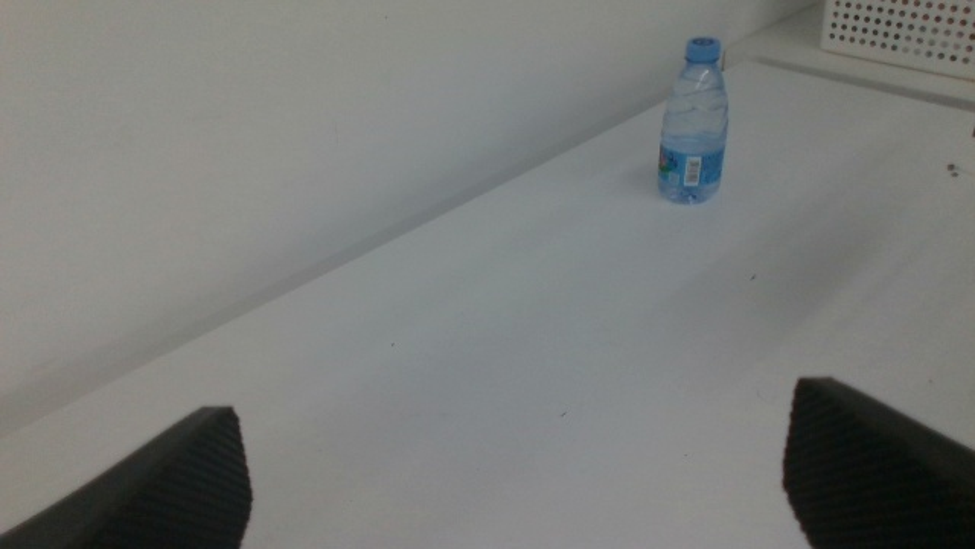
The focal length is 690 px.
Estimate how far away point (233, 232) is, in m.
0.67
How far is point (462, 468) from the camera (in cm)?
49.9
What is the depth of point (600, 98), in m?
0.91
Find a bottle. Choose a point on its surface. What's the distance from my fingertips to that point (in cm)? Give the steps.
Where the fingertips would meet: at (516, 444), depth ≈ 11.9 cm
Bottle: at (695, 119), depth ≈ 69.2 cm
Ahead = object depth − fingertip depth = 69.2 − 11.9 = 57.3 cm
Right of the fingertips ≈ 19.7 cm
Down from the fingertips ≈ -18.7 cm
Distance = √(ahead² + right² + down²) = √(57.3² + 19.7² + (-18.7)²) = 63.4 cm
